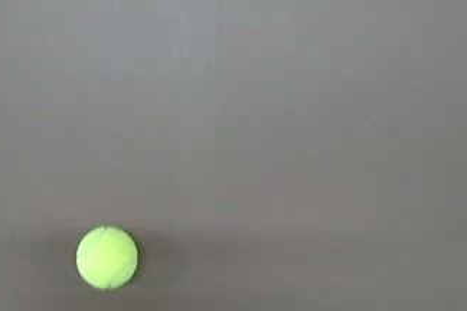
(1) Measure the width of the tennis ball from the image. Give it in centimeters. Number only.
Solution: 6.8
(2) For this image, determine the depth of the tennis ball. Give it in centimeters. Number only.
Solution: 58.9
